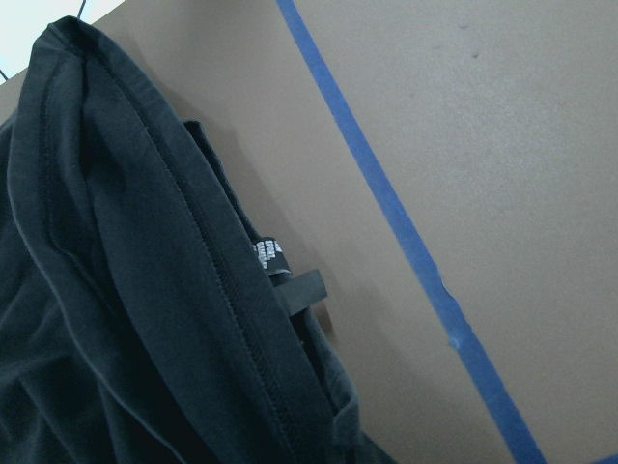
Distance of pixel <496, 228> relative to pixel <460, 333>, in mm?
Approx. 49 mm.
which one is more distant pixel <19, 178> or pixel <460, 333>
Pixel <19, 178>.
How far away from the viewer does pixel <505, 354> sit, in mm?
Approx. 178 mm.
